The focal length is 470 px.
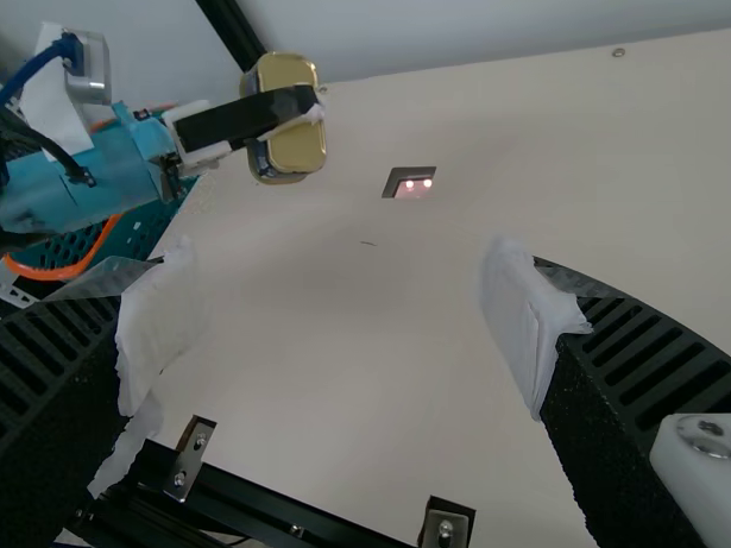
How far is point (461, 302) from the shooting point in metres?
0.463

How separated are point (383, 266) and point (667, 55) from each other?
40.9cm

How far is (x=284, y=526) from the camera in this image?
0.419 metres

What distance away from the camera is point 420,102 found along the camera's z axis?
0.652 metres

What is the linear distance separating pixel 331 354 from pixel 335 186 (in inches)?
9.66

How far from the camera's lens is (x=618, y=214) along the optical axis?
0.448 meters

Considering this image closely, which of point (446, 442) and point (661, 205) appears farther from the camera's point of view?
point (661, 205)

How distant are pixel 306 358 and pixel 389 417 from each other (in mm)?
118

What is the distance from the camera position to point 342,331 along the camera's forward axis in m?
0.499

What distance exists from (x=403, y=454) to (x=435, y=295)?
0.159 meters

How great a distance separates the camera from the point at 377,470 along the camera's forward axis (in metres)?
0.407

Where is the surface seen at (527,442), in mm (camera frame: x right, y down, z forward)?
(130, 136, 373)

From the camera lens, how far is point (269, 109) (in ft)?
0.958

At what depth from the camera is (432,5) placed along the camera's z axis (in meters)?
0.635

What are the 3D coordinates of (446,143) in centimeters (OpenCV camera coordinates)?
(10.3, -16.6, 59.0)

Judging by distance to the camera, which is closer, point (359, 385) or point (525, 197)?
point (359, 385)

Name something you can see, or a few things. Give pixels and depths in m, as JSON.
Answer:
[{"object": "scanner", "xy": [409, 182], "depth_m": 0.579}]
